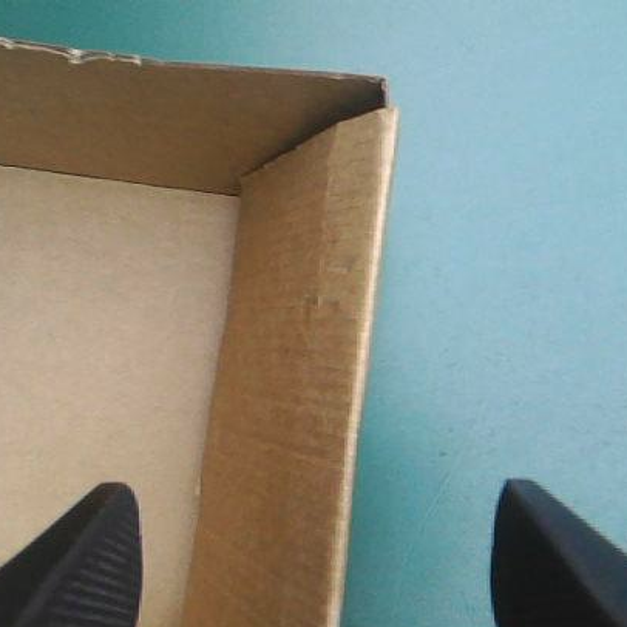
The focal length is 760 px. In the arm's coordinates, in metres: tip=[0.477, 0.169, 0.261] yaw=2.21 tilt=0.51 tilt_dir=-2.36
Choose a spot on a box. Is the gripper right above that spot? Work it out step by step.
Box: pixel (94, 263)
Where the gripper would land: (323, 507)
Gap right in the picture ~ -0.095 m
Gap up in the picture ~ 0.083 m
Picture right, in the arm's axes = (cos(yaw), sin(yaw)) = (cos(2.21), sin(2.21)) = (-0.597, 0.803)
Picture up, in the arm's axes = (-sin(yaw), cos(yaw)) = (-0.803, -0.597)
Move = gap right * picture right + gap up * picture up = -0.095 * (-0.597, 0.803) + 0.083 * (-0.803, -0.597) = (-0.010, -0.126) m
Goal = tip + move = (0.477, 0.169) + (-0.010, -0.126) = (0.467, 0.043) m
Distance to move = sqrt((-0.010)**2 + (-0.126)**2) = 0.126 m
Lined up (within 0.02 m)? 0.126 >= 0.02, so no
